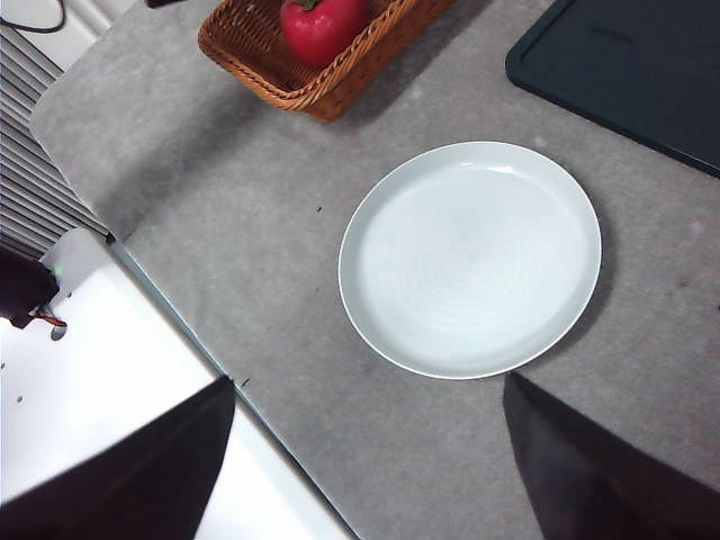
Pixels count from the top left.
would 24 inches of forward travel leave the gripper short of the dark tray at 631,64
no

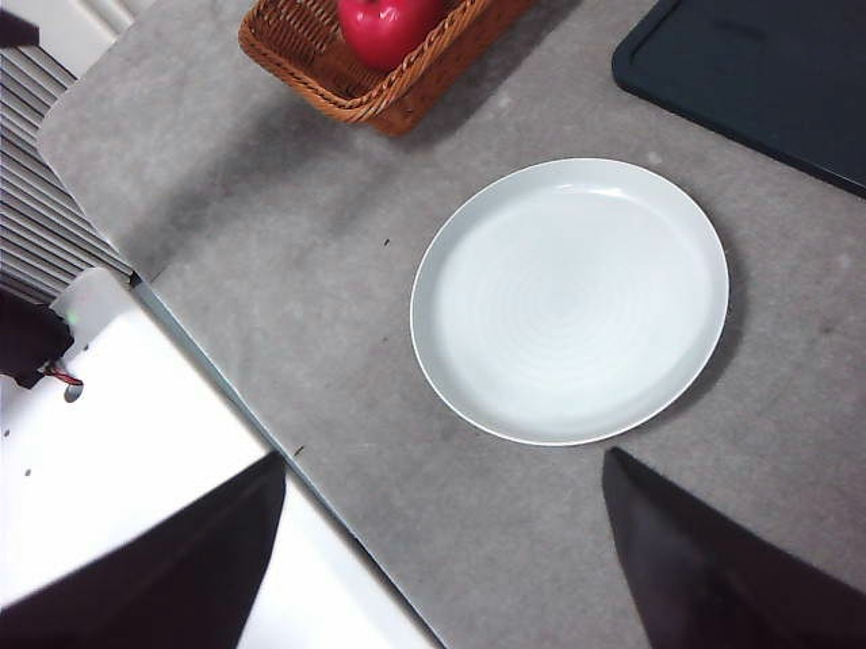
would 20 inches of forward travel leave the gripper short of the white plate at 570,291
no

